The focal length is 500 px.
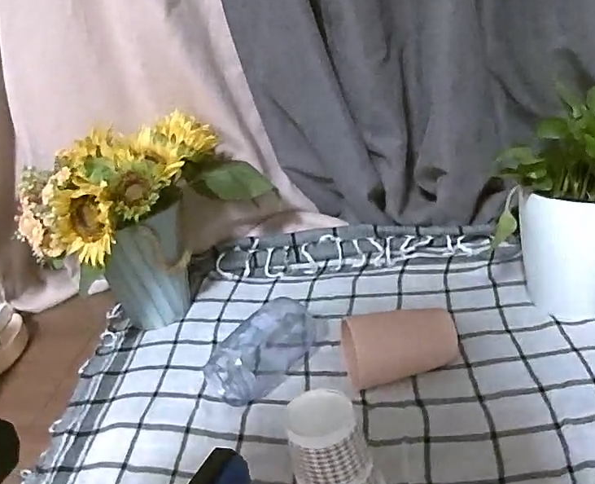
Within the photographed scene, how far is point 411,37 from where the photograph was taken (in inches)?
24.20

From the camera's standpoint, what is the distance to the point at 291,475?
40.9 centimetres

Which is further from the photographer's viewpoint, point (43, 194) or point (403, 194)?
point (403, 194)

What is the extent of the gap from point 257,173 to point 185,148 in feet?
0.388

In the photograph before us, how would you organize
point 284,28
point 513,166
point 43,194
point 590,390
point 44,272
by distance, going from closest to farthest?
point 590,390 → point 513,166 → point 43,194 → point 284,28 → point 44,272

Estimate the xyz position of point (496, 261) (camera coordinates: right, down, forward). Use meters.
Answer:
(0.285, 0.025, 0.682)

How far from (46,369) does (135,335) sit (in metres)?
0.155

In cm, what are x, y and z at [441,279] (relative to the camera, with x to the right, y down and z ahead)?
(19.8, 5.1, 67.1)

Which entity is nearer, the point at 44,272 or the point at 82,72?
the point at 82,72

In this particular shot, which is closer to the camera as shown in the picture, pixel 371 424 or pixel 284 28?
pixel 371 424

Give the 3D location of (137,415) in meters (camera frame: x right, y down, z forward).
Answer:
(-0.188, 0.183, 0.520)

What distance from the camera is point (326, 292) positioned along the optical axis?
701 mm

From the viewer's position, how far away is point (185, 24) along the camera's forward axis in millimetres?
668

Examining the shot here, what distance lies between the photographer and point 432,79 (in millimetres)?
592

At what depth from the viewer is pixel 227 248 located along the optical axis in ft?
2.606

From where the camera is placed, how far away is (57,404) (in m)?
0.584

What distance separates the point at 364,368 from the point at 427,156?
325mm

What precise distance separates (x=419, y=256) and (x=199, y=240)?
341mm

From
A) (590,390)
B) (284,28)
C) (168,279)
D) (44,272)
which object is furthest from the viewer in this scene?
(44,272)

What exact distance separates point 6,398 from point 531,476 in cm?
68.5

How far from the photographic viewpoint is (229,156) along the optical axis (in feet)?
2.414

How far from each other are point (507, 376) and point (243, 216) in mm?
472

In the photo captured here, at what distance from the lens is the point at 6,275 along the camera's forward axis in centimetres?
86.1
